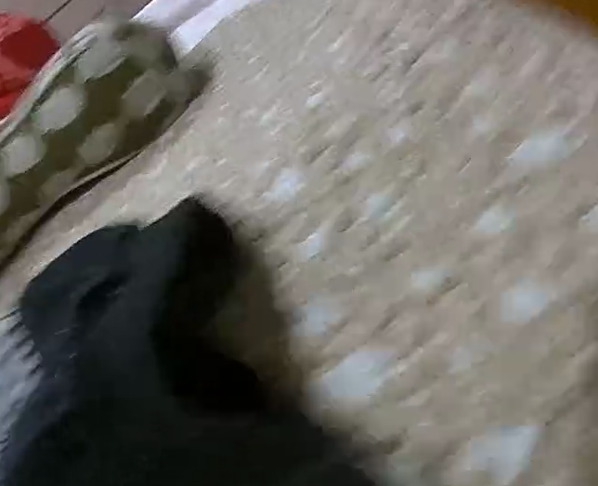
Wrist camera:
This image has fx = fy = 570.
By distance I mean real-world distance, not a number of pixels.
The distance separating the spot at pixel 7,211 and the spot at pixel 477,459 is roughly 17.1 inches.
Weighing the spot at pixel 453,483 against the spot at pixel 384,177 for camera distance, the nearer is the spot at pixel 453,483.
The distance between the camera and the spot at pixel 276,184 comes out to 9.6 inches.
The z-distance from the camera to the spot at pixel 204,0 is 37.0 inches.
